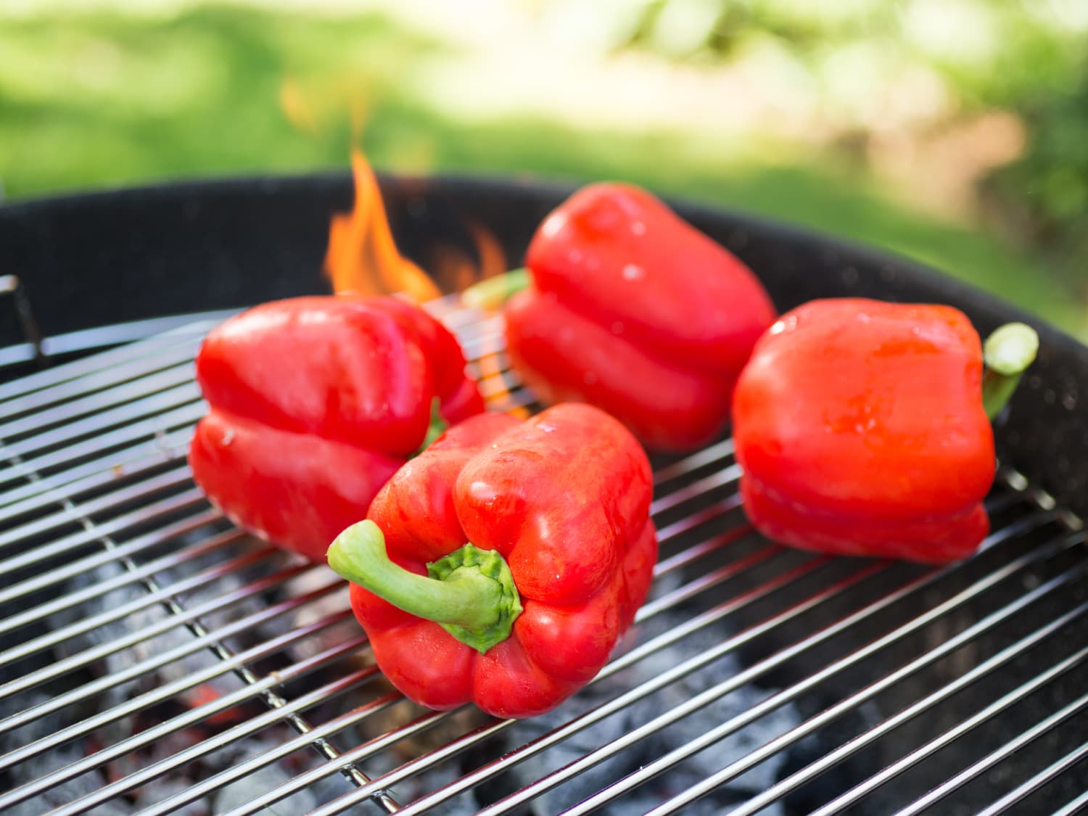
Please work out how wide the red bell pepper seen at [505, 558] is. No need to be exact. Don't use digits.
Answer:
nine centimetres
